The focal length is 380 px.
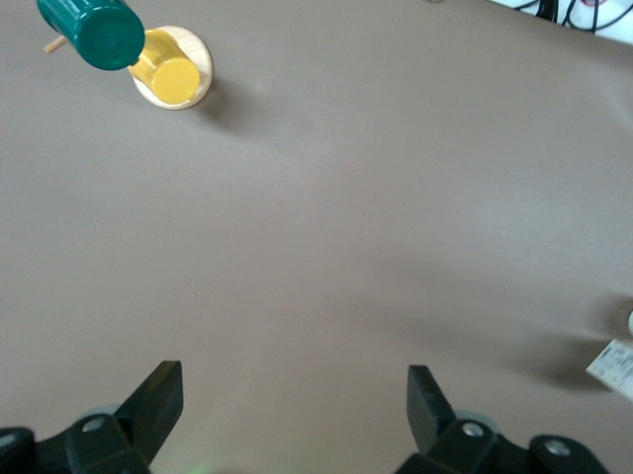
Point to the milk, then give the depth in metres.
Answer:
[614,364], 0.661 metres

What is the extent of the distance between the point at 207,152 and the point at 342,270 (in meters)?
0.306

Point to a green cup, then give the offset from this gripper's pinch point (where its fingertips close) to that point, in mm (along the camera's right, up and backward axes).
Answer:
(94,33), offset (-208, 264, -204)

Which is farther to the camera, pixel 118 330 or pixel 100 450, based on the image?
pixel 118 330

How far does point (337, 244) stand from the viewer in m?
0.662

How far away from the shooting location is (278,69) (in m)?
0.629

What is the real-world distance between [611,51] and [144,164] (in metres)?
0.788

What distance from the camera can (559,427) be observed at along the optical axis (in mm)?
691

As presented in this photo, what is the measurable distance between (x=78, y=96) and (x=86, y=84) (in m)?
0.024

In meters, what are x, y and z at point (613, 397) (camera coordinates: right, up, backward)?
(0.527, -0.280, -0.681)

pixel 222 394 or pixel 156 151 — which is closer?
pixel 156 151

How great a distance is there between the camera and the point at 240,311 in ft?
2.238

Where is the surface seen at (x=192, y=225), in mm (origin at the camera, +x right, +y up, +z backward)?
(-221, 27, -665)

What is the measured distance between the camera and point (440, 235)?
0.654 m

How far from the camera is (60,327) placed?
2.281 ft

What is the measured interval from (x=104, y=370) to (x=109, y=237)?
0.822 feet

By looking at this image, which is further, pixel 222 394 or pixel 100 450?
pixel 222 394

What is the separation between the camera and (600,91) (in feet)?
2.028

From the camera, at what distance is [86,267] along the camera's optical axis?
680 millimetres
